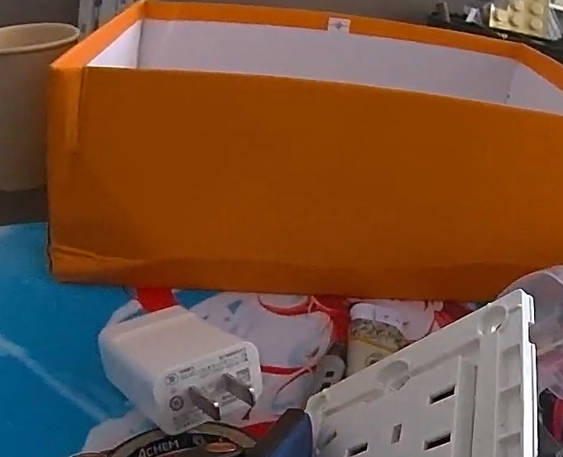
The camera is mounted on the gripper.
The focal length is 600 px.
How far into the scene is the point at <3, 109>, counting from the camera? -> It's about 329 mm away.
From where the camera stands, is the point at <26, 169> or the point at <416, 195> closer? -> Closer: the point at <416, 195>
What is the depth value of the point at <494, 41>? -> 412 mm from the camera.
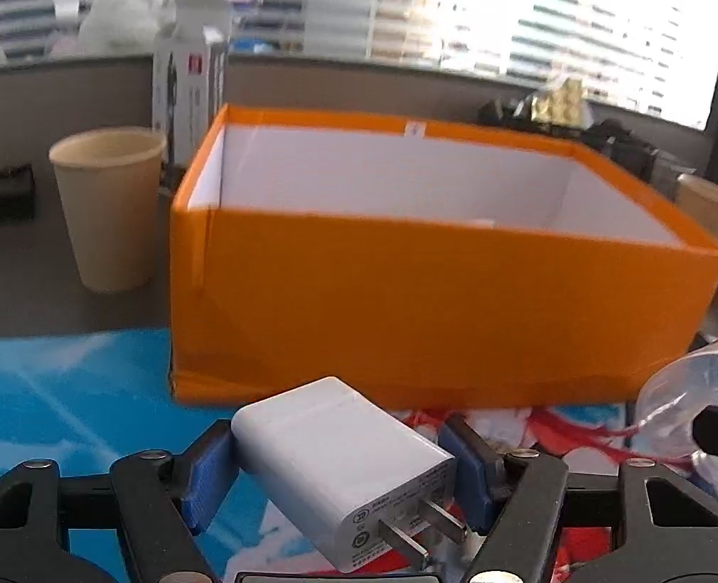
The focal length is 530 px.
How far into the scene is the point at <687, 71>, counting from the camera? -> It's about 563 mm away.
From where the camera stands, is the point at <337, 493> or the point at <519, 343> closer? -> Closer: the point at <337, 493>
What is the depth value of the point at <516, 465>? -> 102 mm from the camera.
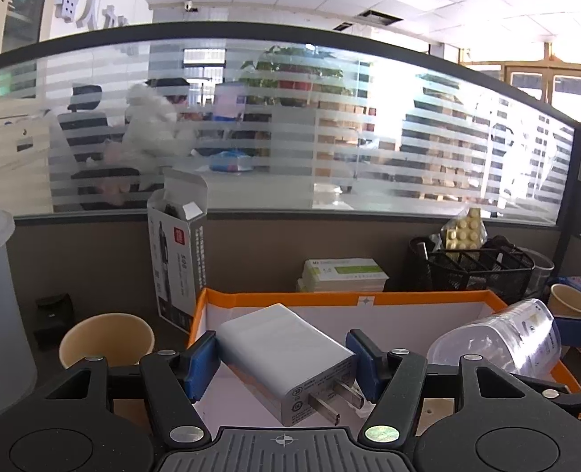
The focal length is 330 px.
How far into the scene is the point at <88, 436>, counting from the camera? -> It's about 50 mm away.
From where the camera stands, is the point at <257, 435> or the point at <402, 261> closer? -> Closer: the point at <257, 435>
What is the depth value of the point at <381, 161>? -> 400 mm from the camera.
